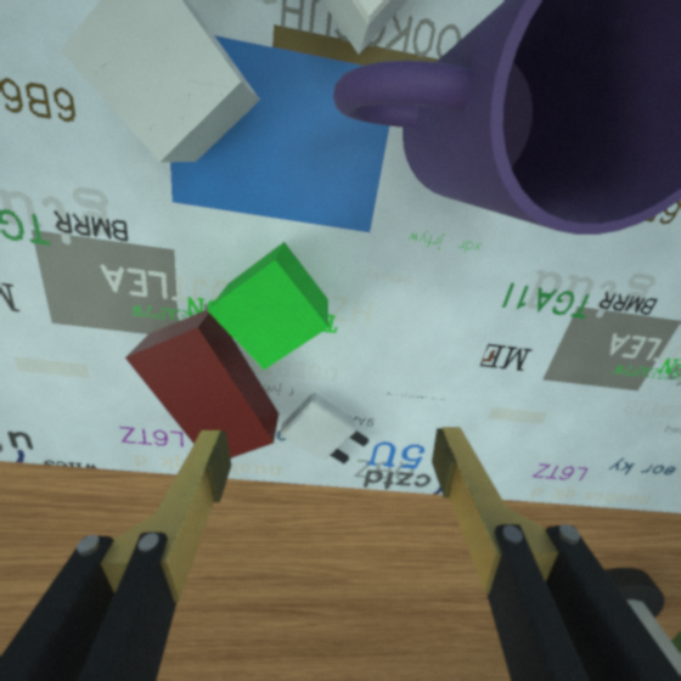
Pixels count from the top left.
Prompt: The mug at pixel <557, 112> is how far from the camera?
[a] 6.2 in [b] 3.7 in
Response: [a]

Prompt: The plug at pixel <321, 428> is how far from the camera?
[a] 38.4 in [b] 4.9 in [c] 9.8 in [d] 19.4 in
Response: [c]

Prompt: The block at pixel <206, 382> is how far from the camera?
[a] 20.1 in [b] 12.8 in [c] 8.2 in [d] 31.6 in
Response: [c]

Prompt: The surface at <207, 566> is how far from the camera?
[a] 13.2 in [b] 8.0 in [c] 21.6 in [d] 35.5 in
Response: [a]

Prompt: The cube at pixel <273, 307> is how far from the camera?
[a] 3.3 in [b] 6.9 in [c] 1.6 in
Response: [b]

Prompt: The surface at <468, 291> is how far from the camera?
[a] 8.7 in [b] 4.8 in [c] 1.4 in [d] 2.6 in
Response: [a]

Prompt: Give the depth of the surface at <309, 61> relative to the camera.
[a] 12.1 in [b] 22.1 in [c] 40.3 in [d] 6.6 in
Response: [d]

